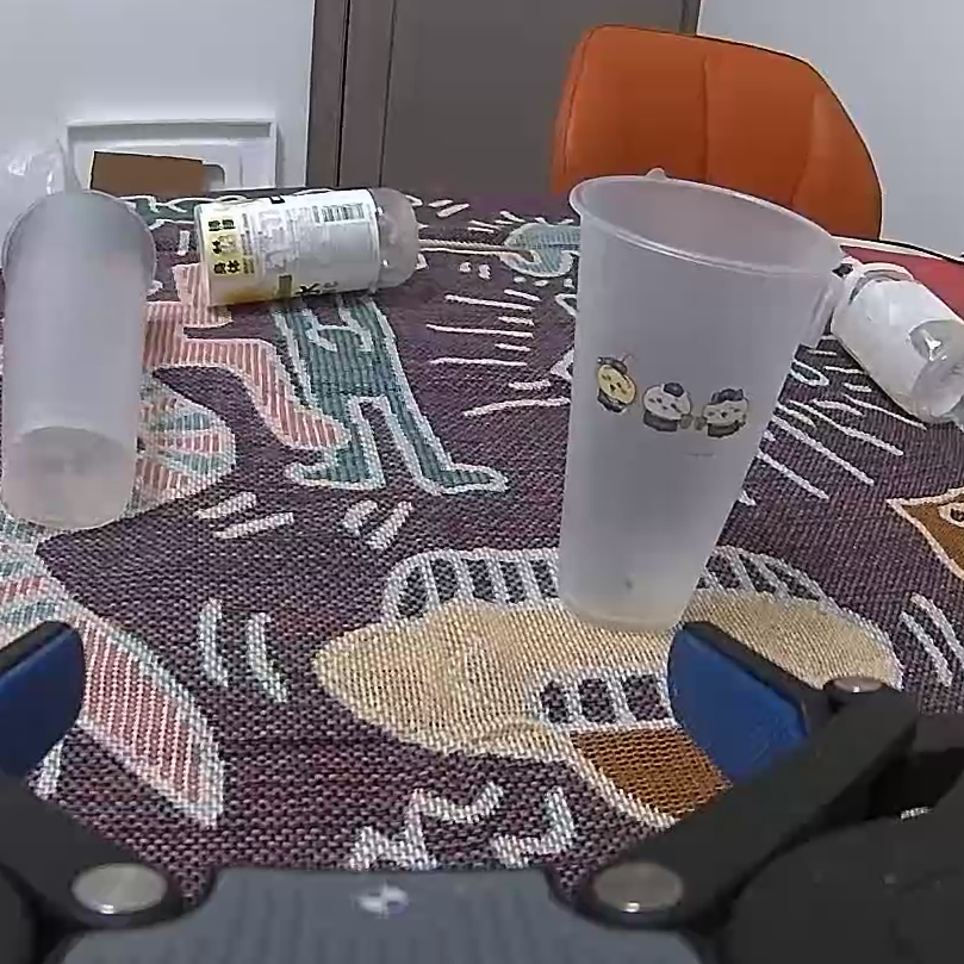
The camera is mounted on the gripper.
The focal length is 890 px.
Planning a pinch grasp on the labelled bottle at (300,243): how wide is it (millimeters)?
Something like 60mm.
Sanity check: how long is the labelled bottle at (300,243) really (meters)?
Roughly 0.134m at its longest.
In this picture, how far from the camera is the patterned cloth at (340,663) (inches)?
Estimated at 11.6in.
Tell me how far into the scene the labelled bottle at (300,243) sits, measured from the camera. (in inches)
Approximately 20.1in.
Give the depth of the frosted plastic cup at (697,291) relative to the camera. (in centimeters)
23.6cm.
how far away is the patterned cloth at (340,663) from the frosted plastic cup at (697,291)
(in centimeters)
It comes to 16.7cm.
